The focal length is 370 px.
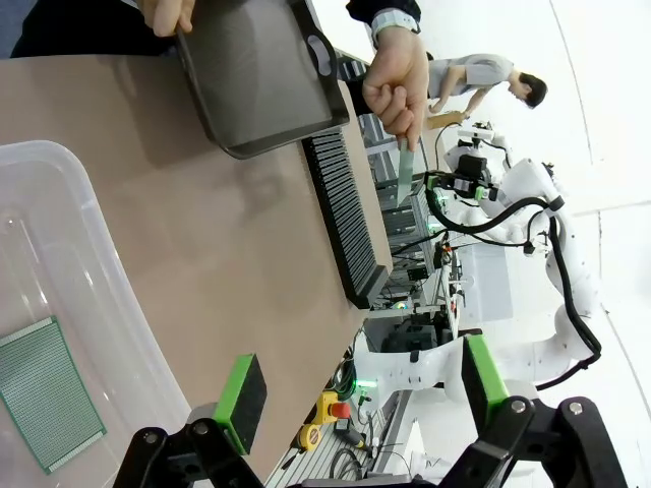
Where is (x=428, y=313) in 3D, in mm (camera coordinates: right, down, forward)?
(844, 526, 2914)

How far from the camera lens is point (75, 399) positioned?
254 millimetres

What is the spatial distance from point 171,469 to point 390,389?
3.364ft

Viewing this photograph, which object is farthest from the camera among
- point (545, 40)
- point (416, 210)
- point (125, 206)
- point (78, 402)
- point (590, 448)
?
point (545, 40)

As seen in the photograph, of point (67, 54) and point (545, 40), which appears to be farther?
point (545, 40)

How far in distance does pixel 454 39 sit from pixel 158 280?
4.201 metres

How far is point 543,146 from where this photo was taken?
3.569m

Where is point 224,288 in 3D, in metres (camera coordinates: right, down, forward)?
(-0.132, 0.051, 0.467)

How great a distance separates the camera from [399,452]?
3.859 feet

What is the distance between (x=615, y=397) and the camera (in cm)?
236.3

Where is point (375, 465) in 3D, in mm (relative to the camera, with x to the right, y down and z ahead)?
(175, 756, 1133)

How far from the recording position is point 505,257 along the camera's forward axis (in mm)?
2525

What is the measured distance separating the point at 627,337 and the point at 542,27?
351.3cm

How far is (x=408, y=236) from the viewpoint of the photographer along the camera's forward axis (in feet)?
8.798

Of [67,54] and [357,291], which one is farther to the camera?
[357,291]

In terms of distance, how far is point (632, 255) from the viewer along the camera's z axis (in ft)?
11.463

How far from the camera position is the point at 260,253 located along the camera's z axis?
55.2cm

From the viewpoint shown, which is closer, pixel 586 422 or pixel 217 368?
pixel 586 422

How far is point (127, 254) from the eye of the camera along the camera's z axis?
339 millimetres

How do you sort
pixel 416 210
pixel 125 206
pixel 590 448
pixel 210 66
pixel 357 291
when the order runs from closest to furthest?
1. pixel 590 448
2. pixel 125 206
3. pixel 210 66
4. pixel 357 291
5. pixel 416 210

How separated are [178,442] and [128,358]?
0.630 ft

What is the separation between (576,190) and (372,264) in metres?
3.933

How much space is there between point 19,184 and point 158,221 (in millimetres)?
191
